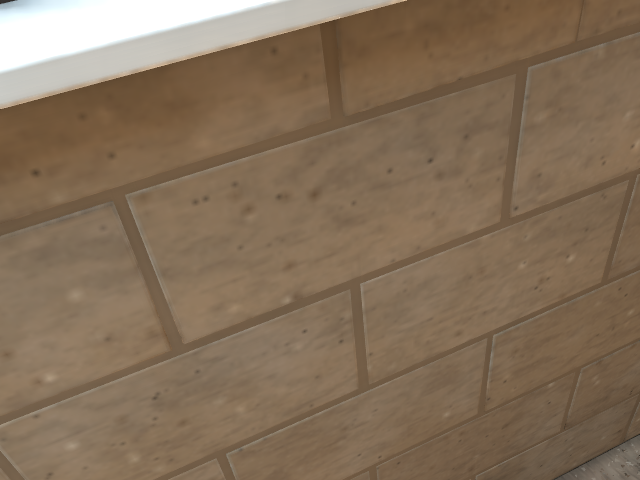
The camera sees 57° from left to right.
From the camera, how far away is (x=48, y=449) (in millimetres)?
686

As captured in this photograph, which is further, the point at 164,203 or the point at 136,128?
the point at 164,203

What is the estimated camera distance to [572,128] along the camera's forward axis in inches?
28.90

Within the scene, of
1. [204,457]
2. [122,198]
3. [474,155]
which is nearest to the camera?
[122,198]

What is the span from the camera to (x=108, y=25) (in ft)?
1.38

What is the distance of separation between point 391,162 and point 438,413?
0.54 m

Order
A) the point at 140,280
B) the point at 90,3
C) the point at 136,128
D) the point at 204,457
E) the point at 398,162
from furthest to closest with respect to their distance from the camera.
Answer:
the point at 204,457
the point at 398,162
the point at 140,280
the point at 136,128
the point at 90,3

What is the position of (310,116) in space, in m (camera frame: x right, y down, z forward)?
(-0.009, -0.120, 0.574)

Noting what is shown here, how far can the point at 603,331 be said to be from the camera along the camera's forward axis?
1.08 m

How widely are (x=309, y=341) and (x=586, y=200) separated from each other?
17.31 inches

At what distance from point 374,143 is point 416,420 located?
560mm

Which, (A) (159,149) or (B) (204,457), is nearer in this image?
(A) (159,149)

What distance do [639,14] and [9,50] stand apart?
649 millimetres

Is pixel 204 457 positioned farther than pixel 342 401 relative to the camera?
No

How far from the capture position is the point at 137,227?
1.861 feet

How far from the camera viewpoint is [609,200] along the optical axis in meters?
0.86

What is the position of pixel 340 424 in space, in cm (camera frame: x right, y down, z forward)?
(3.2, 28.4, 90.6)

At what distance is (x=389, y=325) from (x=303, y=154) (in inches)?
12.63

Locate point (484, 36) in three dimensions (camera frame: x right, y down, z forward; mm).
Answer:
(168, -208, 601)

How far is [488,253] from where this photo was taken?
812mm

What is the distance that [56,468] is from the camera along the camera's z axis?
709 millimetres

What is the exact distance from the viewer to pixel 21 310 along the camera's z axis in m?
0.57

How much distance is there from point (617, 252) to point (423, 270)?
38.3 cm
